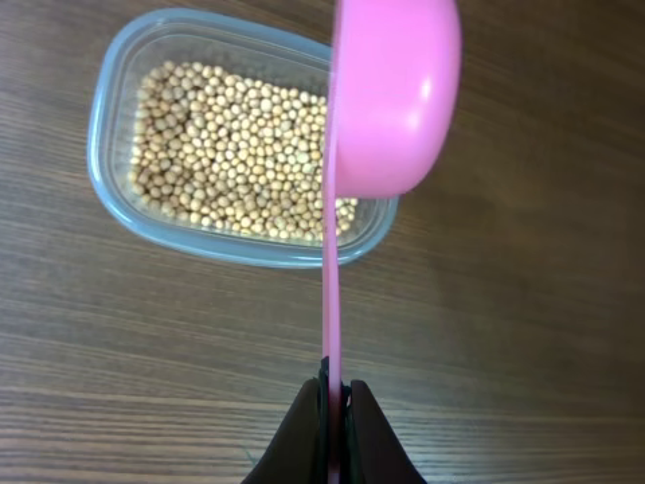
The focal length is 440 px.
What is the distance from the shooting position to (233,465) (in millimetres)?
298

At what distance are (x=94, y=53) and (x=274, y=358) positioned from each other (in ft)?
0.741

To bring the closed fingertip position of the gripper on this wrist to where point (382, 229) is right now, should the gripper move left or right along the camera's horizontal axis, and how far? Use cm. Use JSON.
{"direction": "right", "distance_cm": 3.1}

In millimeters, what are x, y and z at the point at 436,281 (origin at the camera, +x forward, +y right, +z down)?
(340, 90, 31)

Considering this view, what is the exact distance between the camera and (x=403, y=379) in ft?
1.095

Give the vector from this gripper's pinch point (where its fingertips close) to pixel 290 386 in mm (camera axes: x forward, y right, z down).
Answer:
(214, -25, 67)

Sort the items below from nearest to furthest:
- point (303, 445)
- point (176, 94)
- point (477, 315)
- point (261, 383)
point (303, 445) < point (176, 94) < point (261, 383) < point (477, 315)

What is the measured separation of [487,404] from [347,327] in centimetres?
14.4

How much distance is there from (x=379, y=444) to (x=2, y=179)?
11.04 inches

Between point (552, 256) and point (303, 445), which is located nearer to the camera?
point (303, 445)

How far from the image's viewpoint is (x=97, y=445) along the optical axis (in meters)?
0.274

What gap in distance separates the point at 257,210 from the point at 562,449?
34.6 cm

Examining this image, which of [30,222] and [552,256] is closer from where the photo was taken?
[30,222]

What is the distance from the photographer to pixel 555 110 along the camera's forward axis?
0.371 metres

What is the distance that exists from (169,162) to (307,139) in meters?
0.084

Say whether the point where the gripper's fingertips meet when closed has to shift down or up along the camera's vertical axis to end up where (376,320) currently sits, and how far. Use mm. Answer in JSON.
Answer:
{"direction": "down", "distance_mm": 24}

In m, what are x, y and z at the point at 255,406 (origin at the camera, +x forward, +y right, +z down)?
(0.302, -0.046, 0.114)

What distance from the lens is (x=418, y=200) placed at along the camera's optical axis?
33.4 cm

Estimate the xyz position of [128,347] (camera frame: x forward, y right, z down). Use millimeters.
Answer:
(278, -122, 67)

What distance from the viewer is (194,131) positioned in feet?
0.837

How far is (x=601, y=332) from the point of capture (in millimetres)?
391

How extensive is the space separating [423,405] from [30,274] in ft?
0.937

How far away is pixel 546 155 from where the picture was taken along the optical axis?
0.368 m

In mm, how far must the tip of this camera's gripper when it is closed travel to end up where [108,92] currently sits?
186

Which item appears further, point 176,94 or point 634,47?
point 634,47

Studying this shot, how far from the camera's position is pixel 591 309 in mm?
387

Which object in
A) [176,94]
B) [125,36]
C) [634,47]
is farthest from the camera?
[634,47]
